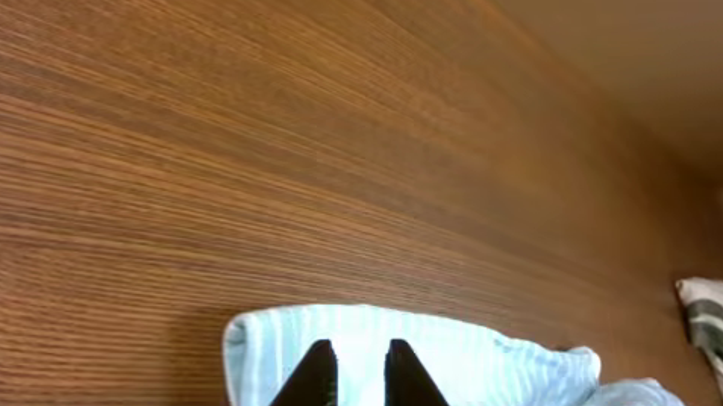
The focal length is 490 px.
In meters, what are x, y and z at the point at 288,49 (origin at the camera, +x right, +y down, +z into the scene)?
(-0.038, -0.080, 0.254)

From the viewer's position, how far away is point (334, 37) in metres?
0.280

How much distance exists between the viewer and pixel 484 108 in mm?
369

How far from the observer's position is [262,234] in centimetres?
21.5

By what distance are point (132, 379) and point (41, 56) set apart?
11.9 cm

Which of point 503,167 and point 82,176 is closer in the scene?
point 82,176

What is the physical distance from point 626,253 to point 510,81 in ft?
0.681

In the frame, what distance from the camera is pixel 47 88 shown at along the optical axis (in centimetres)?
17.4

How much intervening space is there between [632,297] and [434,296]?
27.2cm

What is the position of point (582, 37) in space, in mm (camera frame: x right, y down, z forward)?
(209, -157, 456)

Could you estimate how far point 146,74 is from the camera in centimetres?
19.9

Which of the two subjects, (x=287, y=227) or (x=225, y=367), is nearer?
(x=225, y=367)

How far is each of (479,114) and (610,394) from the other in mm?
206

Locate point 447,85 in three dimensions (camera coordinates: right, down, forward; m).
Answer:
(0.061, -0.083, 0.343)

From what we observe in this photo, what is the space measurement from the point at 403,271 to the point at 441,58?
167 millimetres

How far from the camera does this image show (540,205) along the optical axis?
382 millimetres

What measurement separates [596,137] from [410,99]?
28.2cm

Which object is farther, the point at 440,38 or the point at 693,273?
the point at 693,273

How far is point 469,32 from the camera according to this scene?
38.5 cm

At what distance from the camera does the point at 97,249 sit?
0.170 m

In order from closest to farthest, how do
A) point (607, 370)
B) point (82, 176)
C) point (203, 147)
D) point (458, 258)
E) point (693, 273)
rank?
point (82, 176)
point (203, 147)
point (458, 258)
point (607, 370)
point (693, 273)

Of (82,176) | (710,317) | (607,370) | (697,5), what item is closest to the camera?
(82,176)

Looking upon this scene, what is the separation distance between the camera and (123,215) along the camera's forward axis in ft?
0.586
